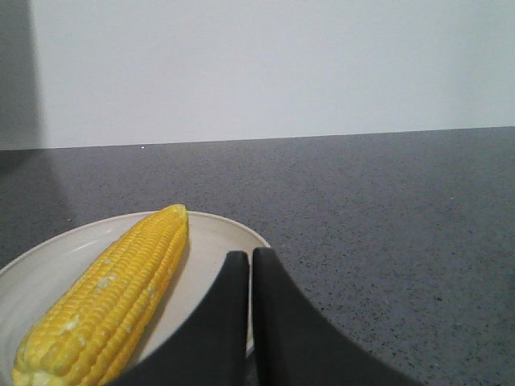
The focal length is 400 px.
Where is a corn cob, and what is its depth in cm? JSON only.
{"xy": [81, 345], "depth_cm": 19.4}
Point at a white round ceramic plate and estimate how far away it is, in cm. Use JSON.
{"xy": [35, 281], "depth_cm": 28.4}
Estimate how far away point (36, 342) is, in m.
0.191
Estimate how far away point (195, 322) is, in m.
0.078
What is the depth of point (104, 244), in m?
0.324
